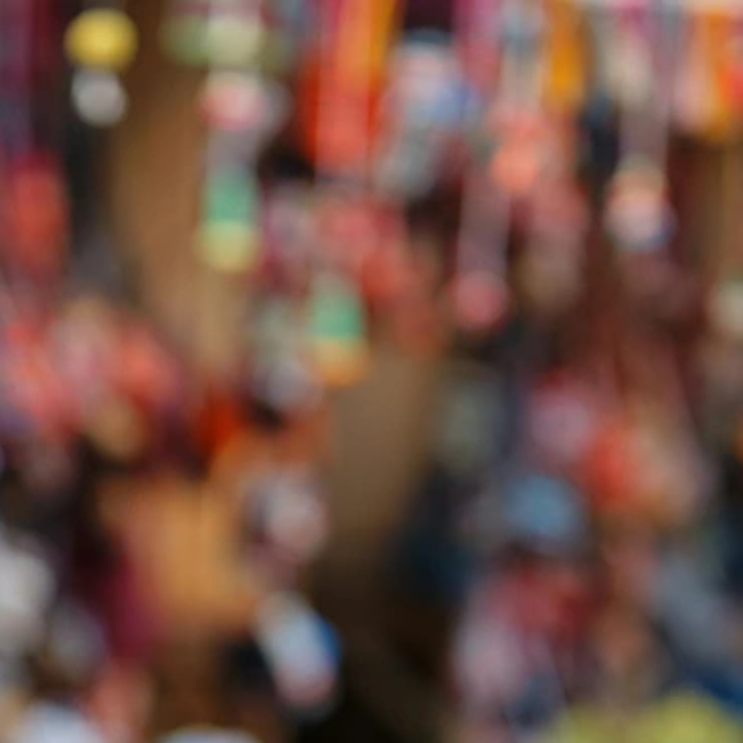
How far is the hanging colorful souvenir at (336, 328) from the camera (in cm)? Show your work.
Opposite edges: (335, 271), (335, 387)
Actual size ~ 40.6 cm
Apparent size = 387 - 271 = 116 px
Focal length ~ 6920 px
Distance from the camera = focal length * actual size / apparent size = 6920 * 40.6 / 116 = 2422.0 cm
